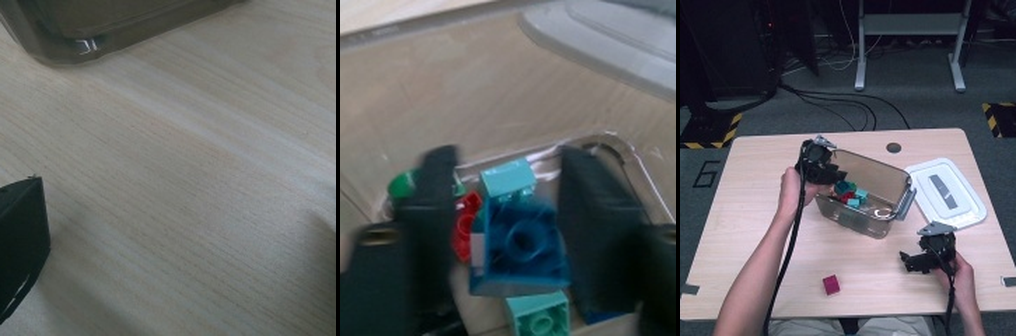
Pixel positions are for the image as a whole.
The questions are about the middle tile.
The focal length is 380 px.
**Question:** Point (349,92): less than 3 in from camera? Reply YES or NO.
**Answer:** NO

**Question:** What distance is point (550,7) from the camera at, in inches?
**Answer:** 7 in

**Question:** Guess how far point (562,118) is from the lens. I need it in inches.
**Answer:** 12 in

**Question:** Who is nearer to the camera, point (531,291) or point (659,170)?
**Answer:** Point (531,291)

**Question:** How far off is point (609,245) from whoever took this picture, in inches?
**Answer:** 3 in

